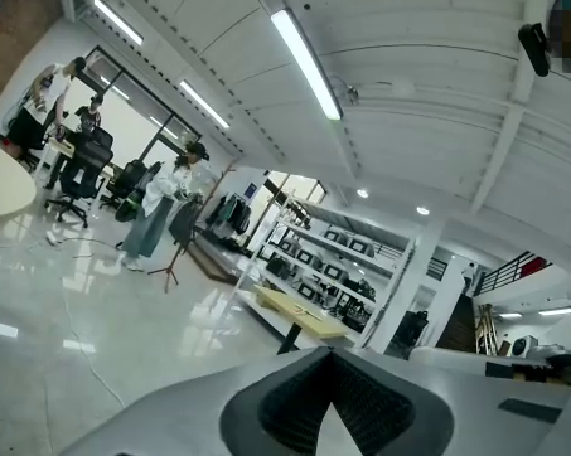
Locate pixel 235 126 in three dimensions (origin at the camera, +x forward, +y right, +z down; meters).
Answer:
(4.065, -1.141, -2.199)

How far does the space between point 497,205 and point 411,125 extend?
1587mm

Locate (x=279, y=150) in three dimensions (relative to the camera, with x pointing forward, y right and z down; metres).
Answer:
(4.146, -0.171, -1.686)

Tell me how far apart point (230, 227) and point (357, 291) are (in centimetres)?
438.5

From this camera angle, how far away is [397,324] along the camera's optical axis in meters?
1.784

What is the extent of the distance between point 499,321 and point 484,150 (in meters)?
6.186

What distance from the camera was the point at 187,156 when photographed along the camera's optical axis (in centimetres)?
200.0

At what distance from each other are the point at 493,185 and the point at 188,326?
3.648 meters

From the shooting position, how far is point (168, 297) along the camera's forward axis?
1.917 meters

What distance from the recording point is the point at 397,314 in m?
1.836

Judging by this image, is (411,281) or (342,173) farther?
(342,173)

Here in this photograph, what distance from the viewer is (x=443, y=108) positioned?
129.8 centimetres

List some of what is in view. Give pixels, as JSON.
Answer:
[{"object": "square wooden table", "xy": [296, 307]}]

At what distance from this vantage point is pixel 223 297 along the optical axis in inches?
107.80

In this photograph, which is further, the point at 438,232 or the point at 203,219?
the point at 203,219

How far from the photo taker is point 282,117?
2986 mm

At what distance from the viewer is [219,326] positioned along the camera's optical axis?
190.5cm
